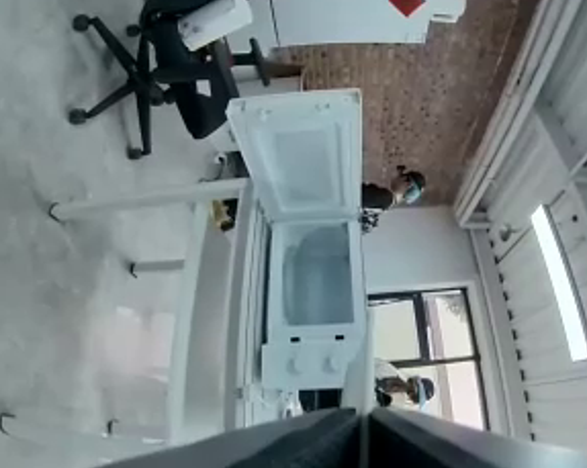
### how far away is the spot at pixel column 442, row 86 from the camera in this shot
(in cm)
224.2

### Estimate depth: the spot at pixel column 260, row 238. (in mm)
744

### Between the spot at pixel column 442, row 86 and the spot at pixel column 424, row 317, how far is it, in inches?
95.4

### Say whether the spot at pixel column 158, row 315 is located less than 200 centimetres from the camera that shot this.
Yep.

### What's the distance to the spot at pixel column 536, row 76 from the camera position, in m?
1.618

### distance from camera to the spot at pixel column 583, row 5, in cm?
129.7

